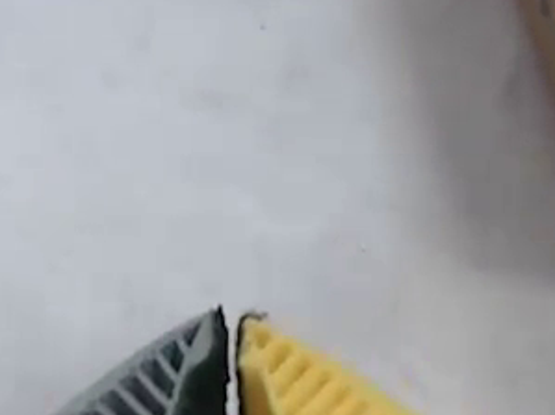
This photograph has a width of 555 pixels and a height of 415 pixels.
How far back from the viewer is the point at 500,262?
0.772 feet

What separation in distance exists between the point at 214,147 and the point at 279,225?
1.40 inches

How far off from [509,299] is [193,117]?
112 millimetres

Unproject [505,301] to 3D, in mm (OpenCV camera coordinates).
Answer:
(62, 26, 230)

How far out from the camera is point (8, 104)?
0.29 metres

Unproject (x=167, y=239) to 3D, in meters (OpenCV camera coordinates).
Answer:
(-0.032, 0.010, 0.249)

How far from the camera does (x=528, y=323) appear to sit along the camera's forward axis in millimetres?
226

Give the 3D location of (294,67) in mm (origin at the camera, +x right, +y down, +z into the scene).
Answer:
(6, -46, 275)

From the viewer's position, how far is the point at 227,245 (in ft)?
0.80

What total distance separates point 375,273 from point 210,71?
0.301 feet

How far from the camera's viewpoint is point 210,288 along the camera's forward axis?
241 millimetres

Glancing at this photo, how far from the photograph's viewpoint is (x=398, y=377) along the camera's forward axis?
226mm

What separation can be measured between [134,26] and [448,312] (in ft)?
0.48

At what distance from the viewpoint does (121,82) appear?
28.1cm

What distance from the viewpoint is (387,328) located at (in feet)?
0.75

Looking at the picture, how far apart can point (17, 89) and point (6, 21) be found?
0.110 feet

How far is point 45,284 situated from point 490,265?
130 millimetres

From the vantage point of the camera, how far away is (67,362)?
0.780 feet
